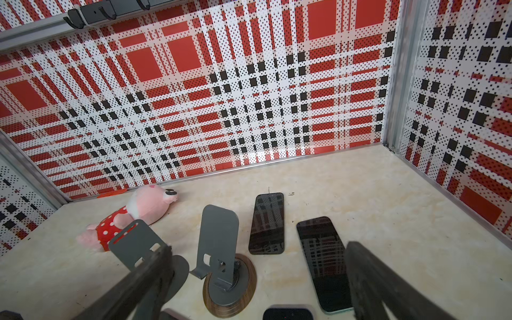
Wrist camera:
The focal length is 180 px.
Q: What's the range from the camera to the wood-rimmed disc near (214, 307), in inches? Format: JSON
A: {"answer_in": 11.0}
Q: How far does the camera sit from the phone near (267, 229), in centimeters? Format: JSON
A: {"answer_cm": 38.0}
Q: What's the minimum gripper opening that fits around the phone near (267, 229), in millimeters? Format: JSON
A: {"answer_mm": 69}
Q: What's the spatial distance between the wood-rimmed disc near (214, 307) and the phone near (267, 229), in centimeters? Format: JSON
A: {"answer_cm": 15.3}
